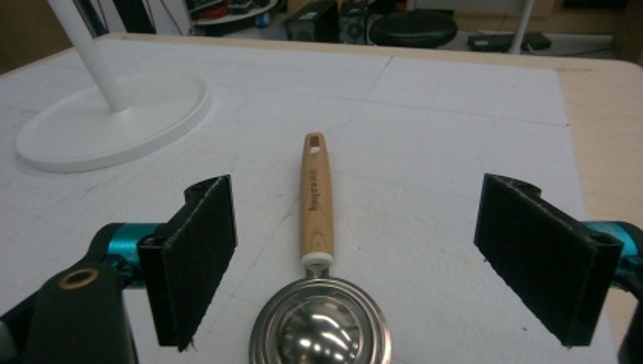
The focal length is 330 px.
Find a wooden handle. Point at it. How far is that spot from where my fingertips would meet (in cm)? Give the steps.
Where the fingertips would meet: at (347, 206), depth ≈ 11.2 cm
Wooden handle: at (316, 226), depth ≈ 21.2 cm
Forward = object depth − fingertip depth = 21.2 − 11.2 = 10.0 cm
Right of the fingertips ≈ -1.2 cm
Down from the fingertips ≈ 2.0 cm
Total distance = √(forward² + right² + down²) = √(10.0² + (-1.2)² + 2.0²) = 10.3 cm
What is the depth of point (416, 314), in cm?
18.3
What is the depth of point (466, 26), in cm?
211.9
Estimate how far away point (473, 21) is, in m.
2.083
